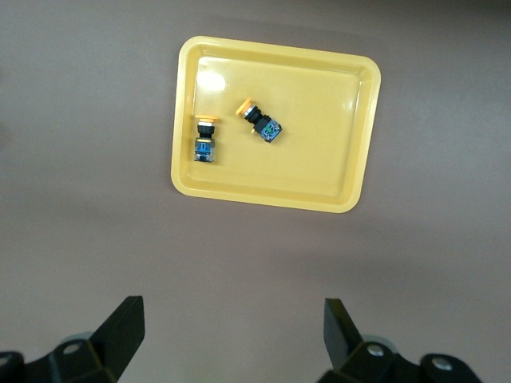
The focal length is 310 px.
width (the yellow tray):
34 centimeters
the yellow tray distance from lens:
56 centimeters
